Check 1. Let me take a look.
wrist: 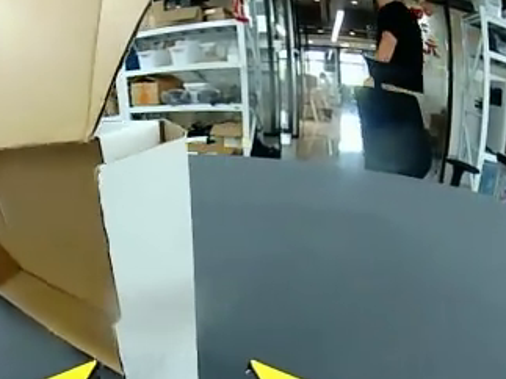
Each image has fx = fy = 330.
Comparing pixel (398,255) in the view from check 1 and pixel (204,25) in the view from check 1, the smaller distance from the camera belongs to pixel (398,255) in the view from check 1.
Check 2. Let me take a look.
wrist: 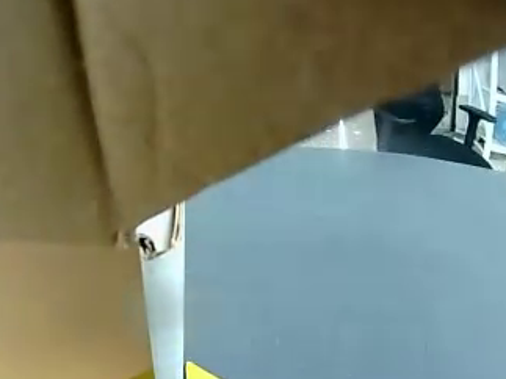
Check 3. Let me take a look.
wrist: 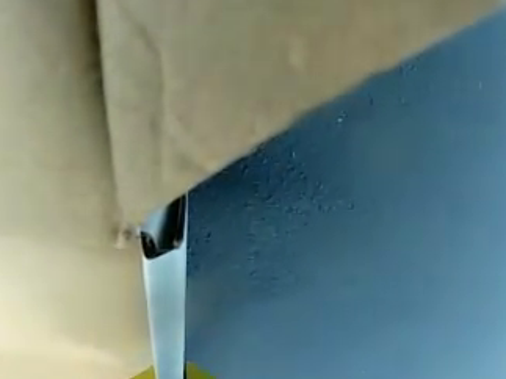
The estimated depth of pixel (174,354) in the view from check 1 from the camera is 0.11 meters.
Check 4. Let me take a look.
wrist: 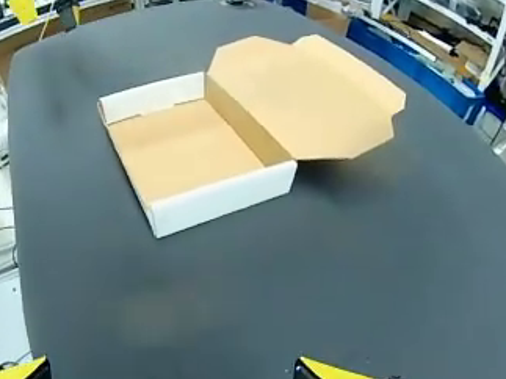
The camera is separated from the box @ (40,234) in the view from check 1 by 0.21 meters.
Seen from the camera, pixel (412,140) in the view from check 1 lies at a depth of 1.65 meters.
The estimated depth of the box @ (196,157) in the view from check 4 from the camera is 0.35 meters.
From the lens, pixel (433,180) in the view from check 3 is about 0.13 meters away.
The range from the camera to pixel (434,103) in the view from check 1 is 2.80 meters.
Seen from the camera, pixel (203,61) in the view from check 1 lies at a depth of 2.72 meters.
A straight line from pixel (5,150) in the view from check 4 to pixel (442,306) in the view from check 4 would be 1.82 meters long.
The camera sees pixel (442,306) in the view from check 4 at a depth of 0.26 meters.
